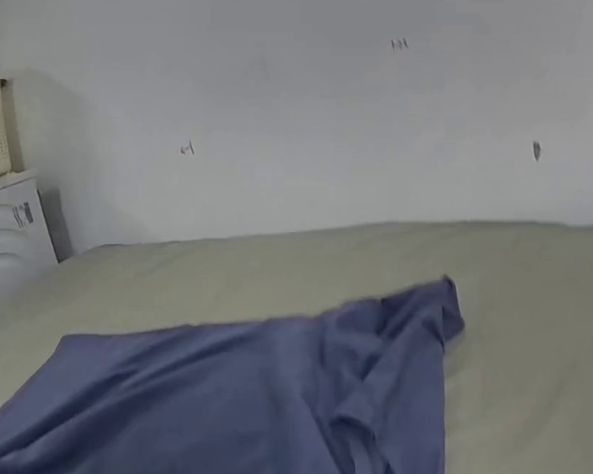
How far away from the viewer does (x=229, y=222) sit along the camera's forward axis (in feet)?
4.087

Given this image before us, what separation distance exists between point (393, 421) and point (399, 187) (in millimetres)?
843

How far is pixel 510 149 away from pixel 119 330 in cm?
95.9

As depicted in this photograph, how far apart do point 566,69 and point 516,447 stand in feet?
3.234

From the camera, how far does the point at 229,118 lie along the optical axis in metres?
1.166

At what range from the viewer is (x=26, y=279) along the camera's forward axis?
1.229m

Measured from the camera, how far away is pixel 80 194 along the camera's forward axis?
1.417m

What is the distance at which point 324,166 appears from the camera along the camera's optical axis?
1114 millimetres

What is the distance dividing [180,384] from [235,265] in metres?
0.443

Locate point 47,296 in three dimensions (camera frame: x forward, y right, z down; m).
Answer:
(0.901, -0.617, 0.106)

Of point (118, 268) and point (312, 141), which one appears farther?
point (312, 141)

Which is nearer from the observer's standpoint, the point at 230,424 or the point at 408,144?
the point at 230,424

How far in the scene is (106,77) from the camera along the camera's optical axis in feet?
4.139

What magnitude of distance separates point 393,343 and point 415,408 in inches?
3.30

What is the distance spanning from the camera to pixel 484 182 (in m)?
0.987

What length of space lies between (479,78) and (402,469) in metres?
0.969

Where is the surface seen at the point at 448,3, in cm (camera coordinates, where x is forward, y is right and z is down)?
(90.8, 34.2, -61.9)

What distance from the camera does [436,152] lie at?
1011 mm

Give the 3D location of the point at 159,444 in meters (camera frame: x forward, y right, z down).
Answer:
(0.315, -0.127, 0.171)

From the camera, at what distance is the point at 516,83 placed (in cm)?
90.3

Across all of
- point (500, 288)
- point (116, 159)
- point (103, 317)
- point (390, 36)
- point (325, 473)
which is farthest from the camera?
point (116, 159)

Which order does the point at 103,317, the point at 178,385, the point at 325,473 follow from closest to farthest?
the point at 325,473
the point at 178,385
the point at 103,317

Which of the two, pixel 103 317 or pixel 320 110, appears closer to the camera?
pixel 103 317
